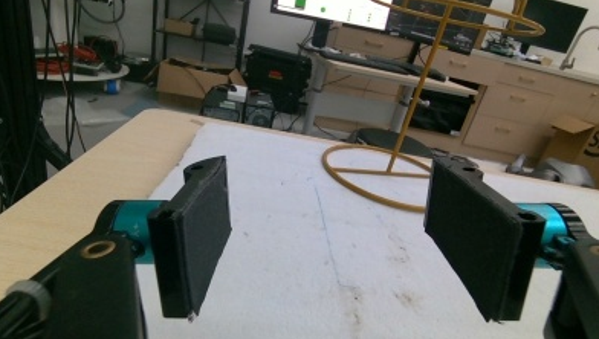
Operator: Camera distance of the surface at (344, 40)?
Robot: 2.54 meters
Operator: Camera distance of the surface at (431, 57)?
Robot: 0.34 meters
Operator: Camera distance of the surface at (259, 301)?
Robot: 0.19 meters
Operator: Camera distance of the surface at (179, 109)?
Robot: 2.46 meters
